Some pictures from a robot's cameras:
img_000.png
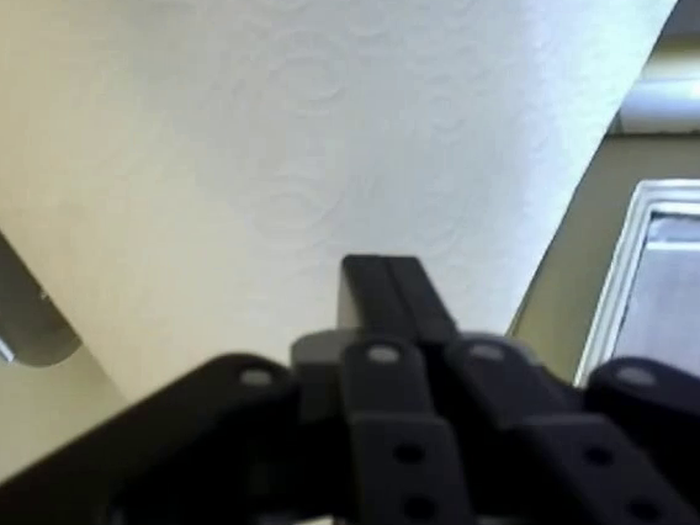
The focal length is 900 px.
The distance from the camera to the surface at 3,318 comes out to 31.4 cm.
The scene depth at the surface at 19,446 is 33.0 cm.
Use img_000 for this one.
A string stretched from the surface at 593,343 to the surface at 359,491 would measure 45.8 cm.
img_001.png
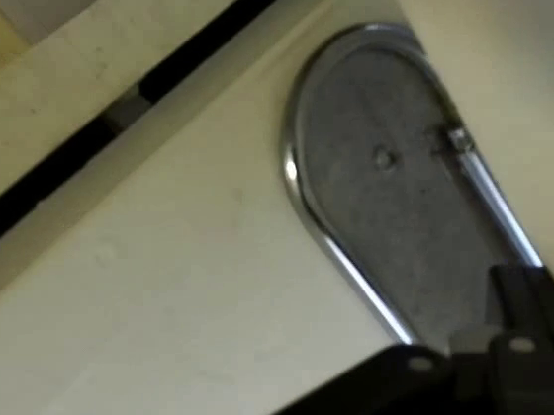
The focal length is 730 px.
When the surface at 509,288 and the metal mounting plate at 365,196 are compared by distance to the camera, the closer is the surface at 509,288.
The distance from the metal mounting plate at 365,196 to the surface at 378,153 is 1.2 cm.
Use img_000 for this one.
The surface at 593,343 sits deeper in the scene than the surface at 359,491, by 43.8 cm.
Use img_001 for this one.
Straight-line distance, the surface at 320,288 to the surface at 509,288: 4.6 cm.
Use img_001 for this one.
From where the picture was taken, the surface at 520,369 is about 11.3 cm away.
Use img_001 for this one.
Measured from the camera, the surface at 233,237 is 16.1 cm away.
